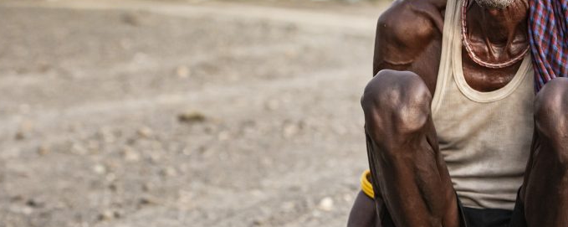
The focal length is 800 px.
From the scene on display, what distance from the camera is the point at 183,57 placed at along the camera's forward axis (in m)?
8.99

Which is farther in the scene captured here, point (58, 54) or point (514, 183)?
point (58, 54)

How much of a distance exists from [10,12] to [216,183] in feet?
26.0

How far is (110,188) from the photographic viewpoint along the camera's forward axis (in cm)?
488

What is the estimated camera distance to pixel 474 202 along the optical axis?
7.61 ft

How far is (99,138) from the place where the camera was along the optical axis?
5.98 meters

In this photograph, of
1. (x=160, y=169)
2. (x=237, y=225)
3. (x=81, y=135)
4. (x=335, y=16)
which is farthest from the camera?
(x=335, y=16)

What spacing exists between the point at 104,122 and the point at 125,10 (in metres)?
5.76

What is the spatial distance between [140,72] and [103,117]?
1.73 m

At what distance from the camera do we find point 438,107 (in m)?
2.28

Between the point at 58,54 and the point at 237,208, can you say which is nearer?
the point at 237,208

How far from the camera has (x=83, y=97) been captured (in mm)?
7560

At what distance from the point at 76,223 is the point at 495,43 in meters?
2.76

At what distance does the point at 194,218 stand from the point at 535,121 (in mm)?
2646

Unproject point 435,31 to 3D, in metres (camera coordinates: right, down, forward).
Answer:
(0.45, -0.25, 2.38)

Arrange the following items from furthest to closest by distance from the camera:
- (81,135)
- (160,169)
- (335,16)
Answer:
1. (335,16)
2. (81,135)
3. (160,169)

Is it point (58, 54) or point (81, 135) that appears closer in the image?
point (81, 135)

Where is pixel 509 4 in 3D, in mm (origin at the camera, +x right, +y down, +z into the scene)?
(633, -305, 2219)

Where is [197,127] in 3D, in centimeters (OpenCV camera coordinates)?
(-66, 11, 616)

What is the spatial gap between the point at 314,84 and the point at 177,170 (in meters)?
2.76

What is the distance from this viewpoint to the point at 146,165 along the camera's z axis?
531 centimetres

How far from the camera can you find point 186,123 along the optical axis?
628 cm

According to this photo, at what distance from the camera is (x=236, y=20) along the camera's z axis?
1125cm
